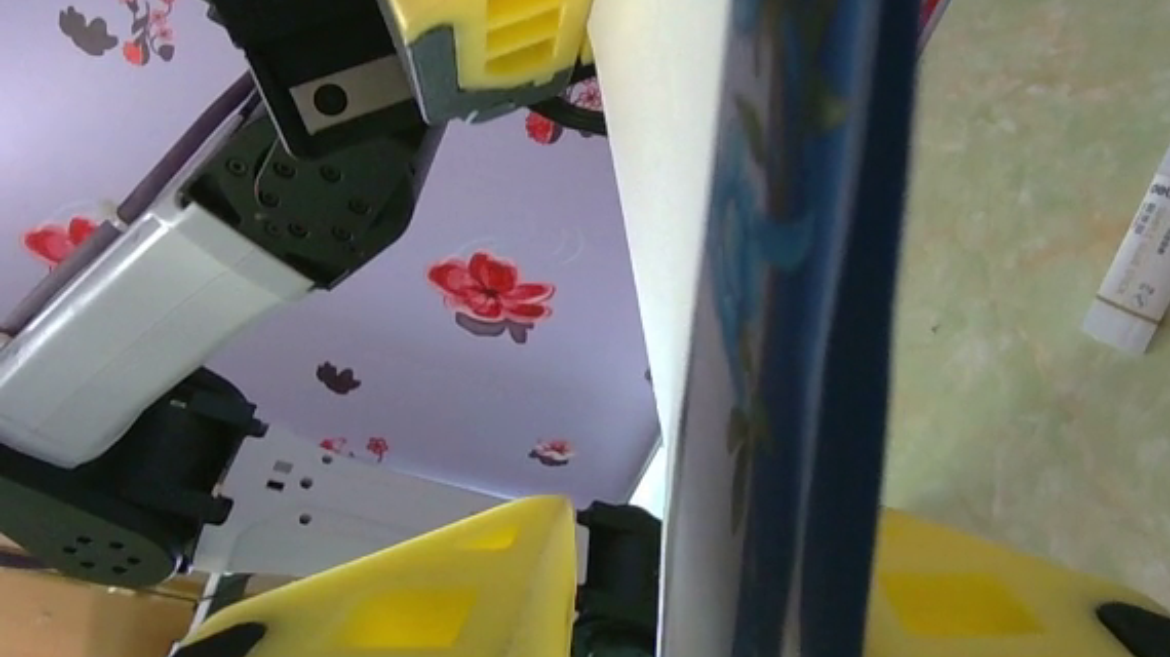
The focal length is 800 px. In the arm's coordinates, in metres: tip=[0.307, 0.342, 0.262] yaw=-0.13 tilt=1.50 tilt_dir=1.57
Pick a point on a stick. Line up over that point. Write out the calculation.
Stick: at (1166, 233)
Going straight down, the gripper lands: below the picture
Offset right in the picture ≈ 0.000 m
Offset up in the picture ≈ 0.200 m
Picture right, in the arm's axes = (cos(yaw), sin(yaw)) = (cos(-0.13), sin(-0.13)) = (0.992, -0.130)
Picture up, in the arm's axes = (-sin(yaw), cos(yaw)) = (0.130, 0.992)
Move = offset right × picture right + offset up × picture up = 0.000 × (0.992, -0.130) + 0.200 × (0.130, 0.992) = (0.026, 0.198) m
Goal = tip + move = (0.307, 0.342) + (0.026, 0.198) = (0.333, 0.540) m
Distance to move = √(0.026² + 0.198²) = 0.200 m
Lined up already (within 0.02 m)? 0.200 ≥ 0.02, so no
